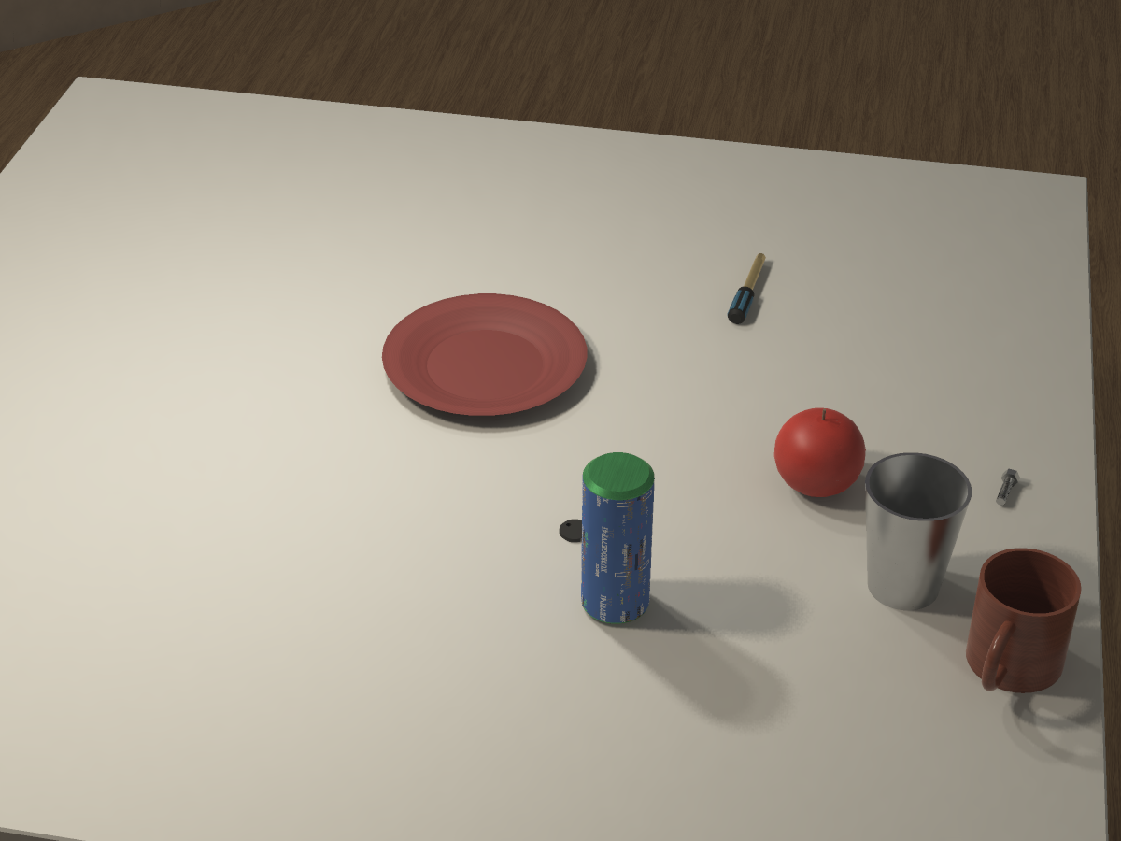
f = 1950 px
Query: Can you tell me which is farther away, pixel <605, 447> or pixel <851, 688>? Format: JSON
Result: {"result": "pixel <605, 447>"}
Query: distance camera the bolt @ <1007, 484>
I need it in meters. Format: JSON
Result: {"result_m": 1.62}
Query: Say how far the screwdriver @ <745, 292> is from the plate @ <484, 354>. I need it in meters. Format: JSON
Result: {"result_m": 0.25}
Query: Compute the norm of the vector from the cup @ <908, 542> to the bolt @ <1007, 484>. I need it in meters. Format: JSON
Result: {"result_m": 0.20}
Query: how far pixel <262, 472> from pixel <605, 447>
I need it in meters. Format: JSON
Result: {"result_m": 0.29}
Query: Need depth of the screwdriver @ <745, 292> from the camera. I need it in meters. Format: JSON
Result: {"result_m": 1.82}
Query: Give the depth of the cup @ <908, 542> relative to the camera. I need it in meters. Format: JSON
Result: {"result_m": 1.46}
